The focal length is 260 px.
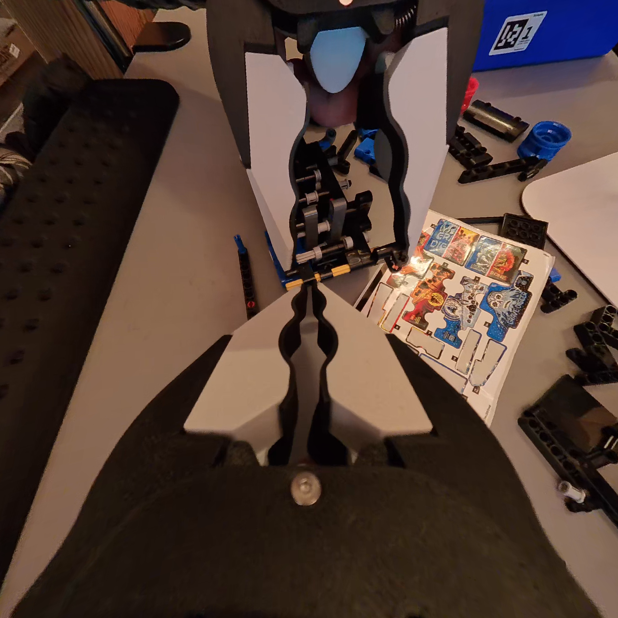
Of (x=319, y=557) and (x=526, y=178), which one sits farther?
(x=526, y=178)

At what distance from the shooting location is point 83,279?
18.9 cm

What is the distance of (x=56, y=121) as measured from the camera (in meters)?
0.40

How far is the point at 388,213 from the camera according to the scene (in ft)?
0.73

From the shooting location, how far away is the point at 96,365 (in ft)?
0.59

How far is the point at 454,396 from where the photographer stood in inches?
2.85

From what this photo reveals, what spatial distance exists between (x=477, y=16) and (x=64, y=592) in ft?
0.64

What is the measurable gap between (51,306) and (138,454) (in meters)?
0.18

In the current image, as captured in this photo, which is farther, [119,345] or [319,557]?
[119,345]

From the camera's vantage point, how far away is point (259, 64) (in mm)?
102

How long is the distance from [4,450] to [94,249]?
13.6 cm

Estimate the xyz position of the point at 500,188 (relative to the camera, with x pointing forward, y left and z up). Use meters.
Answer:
(0.229, -0.169, 0.107)

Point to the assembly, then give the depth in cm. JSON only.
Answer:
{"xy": [329, 227], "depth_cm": 16.3}

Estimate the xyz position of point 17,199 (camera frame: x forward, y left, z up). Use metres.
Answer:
(0.212, 0.239, 0.090)

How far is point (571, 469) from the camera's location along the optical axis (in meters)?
0.14

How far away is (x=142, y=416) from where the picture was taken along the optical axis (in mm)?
66

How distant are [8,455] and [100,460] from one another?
4.5 centimetres
